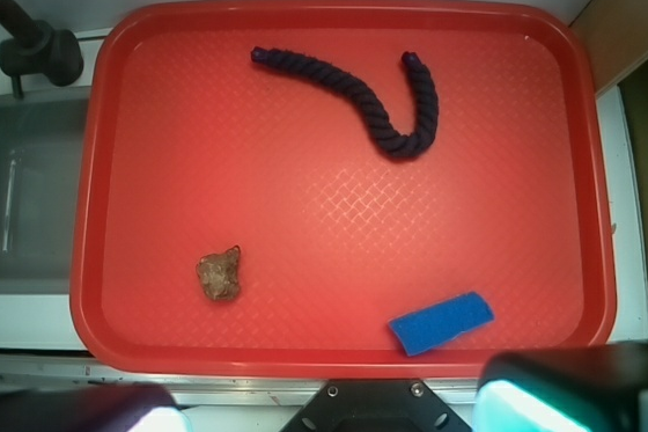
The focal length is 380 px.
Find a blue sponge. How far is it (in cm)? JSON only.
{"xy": [440, 321], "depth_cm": 27.8}
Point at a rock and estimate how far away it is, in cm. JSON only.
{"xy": [220, 273], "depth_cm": 25.9}
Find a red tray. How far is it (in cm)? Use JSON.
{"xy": [333, 359], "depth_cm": 27.5}
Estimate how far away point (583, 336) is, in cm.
28.3
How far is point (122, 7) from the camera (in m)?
0.31
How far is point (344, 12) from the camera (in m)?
0.31
